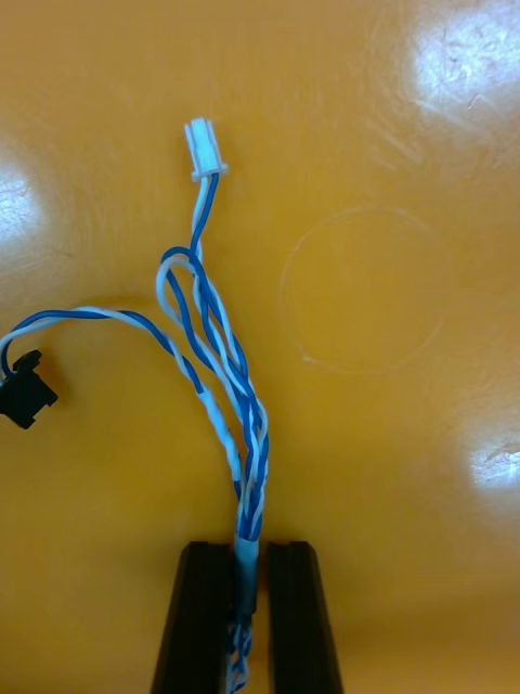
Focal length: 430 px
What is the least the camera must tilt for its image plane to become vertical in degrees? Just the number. 71
